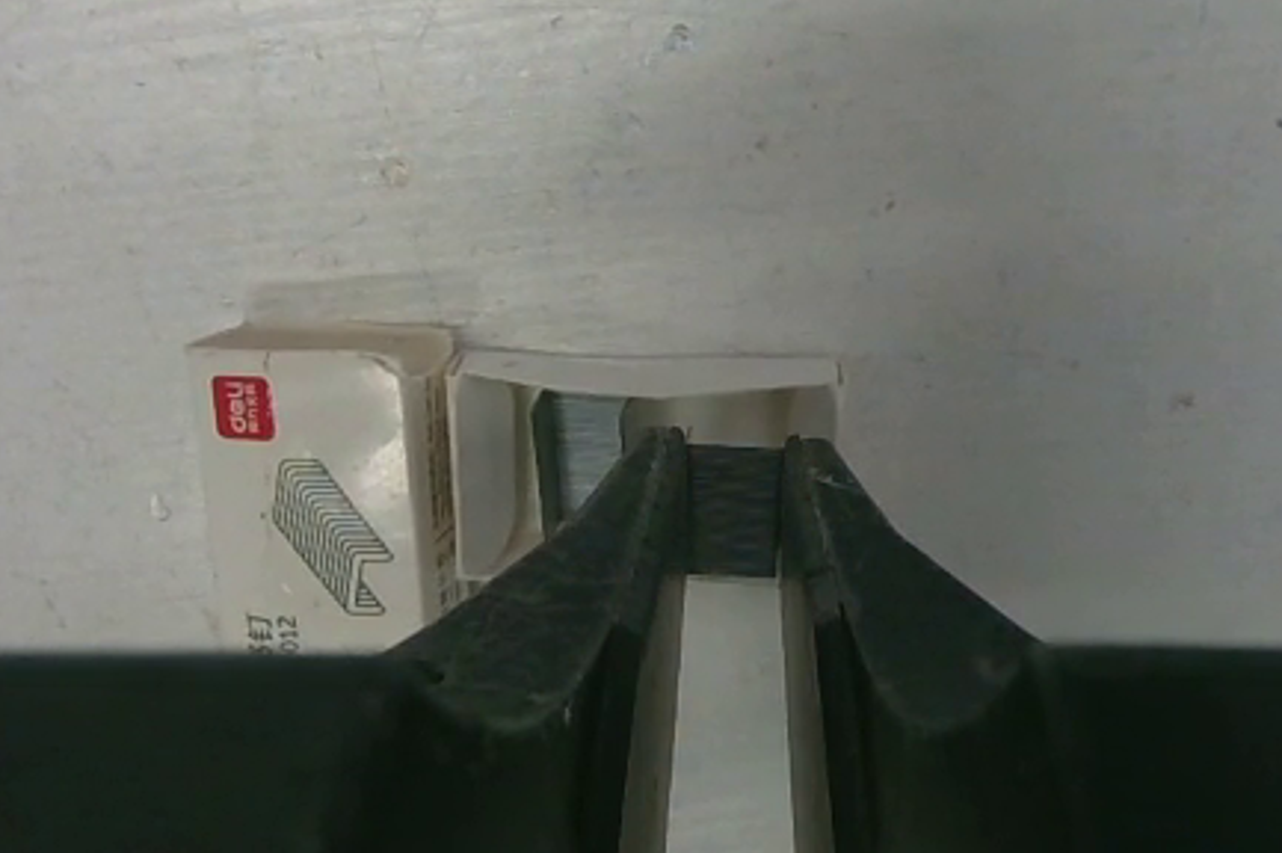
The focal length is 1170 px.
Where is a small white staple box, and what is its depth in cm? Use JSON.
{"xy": [321, 419], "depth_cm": 14.9}
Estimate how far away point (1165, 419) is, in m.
0.170
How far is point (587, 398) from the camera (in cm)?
16.1
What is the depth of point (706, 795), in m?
0.182
